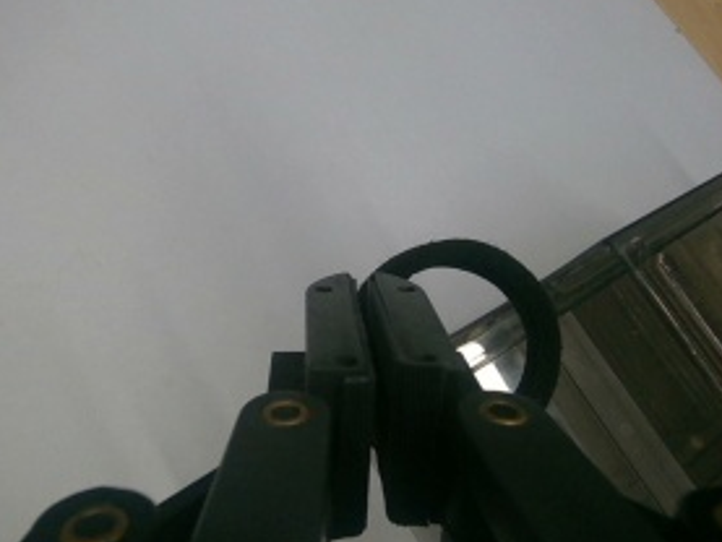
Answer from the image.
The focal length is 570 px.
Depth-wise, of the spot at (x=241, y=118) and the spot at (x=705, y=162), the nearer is the spot at (x=241, y=118).
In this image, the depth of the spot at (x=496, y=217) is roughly 278 millimeters.
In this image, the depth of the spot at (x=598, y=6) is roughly 361 millimeters.
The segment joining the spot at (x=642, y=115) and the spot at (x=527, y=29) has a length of 80 millimeters.
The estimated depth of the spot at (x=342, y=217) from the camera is 253 millimeters.
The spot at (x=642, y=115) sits 336 millimeters from the camera.
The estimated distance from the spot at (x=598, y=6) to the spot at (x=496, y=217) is 177 millimeters.
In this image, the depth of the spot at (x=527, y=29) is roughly 335 millimeters.
